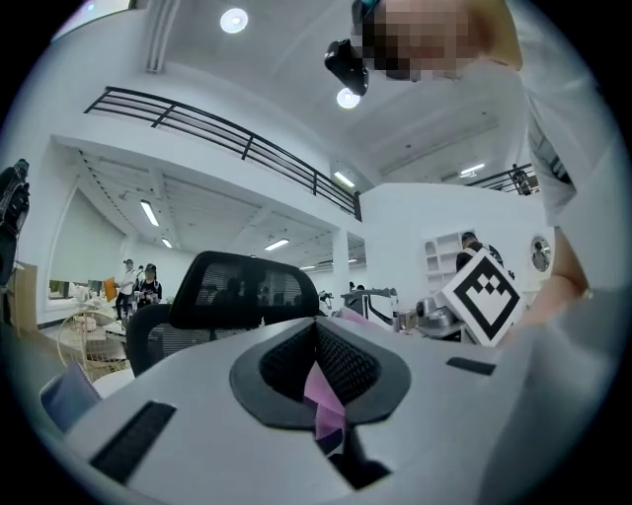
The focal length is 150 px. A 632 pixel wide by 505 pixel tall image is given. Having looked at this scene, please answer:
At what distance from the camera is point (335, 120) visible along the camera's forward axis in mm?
3339

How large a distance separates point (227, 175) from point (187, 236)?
11.093ft

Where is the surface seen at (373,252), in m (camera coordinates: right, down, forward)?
(1.292, 0.094, 3.079)

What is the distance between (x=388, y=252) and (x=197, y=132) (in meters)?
3.840

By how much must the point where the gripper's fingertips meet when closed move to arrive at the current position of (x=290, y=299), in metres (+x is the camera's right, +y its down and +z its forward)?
(-0.065, 0.075, 0.245)

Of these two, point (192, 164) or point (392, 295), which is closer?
point (192, 164)

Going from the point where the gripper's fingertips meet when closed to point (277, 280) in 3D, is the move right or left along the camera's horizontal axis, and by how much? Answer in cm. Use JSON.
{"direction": "left", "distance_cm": 9.4}

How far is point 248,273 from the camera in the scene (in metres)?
0.304

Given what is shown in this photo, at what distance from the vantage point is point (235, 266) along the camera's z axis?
0.943 feet

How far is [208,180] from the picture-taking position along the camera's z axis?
5.009 ft

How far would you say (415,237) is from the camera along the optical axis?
95.80 inches

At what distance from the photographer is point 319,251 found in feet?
16.741

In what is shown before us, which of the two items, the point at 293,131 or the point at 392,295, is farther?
the point at 293,131

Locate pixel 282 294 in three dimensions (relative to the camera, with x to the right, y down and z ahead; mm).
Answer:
(-75, 113, 346)

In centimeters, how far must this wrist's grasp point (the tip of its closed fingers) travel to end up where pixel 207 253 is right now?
26.0

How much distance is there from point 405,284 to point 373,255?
2.959 feet

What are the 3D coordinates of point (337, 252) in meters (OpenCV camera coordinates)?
(0.448, 0.084, 2.832)

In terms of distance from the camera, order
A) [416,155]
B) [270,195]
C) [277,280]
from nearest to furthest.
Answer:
[277,280] → [270,195] → [416,155]

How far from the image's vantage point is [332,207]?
2754 millimetres

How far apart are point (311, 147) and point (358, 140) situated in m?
1.829

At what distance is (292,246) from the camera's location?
4574 millimetres

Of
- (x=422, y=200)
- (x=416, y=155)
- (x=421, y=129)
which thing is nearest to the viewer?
(x=422, y=200)

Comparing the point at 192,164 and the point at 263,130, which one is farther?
the point at 263,130

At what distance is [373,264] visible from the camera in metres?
3.014

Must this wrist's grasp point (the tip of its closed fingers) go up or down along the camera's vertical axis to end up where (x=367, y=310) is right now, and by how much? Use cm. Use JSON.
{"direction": "down", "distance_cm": 73.3}

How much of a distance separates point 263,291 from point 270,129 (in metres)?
3.354

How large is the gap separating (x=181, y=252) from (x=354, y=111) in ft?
22.690
